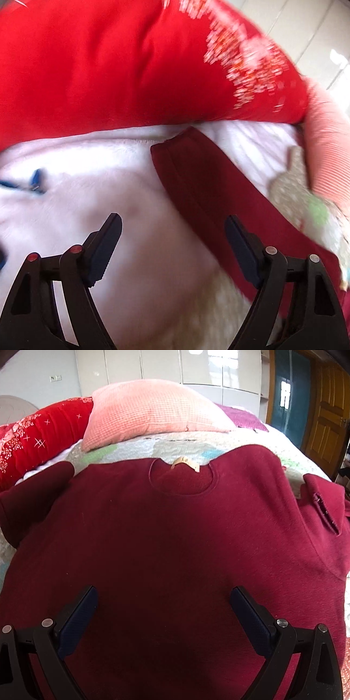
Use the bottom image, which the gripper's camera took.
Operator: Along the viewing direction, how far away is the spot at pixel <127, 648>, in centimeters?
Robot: 8.1 cm
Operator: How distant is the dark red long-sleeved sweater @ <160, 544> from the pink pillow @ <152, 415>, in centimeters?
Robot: 35.3 cm
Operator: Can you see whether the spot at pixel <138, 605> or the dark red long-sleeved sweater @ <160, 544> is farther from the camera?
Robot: the dark red long-sleeved sweater @ <160, 544>
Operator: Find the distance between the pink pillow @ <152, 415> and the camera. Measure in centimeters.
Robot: 34.1 cm
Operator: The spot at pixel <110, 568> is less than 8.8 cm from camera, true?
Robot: no
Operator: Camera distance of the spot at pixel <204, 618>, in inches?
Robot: 3.8 in
